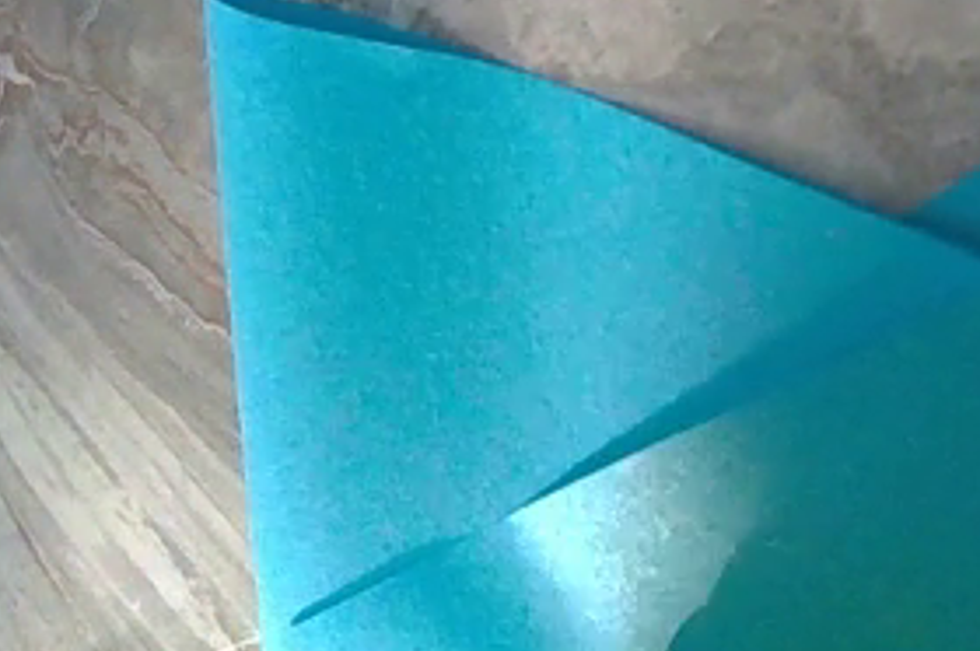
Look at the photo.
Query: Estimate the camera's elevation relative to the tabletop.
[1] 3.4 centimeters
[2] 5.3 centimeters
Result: [2] 5.3 centimeters
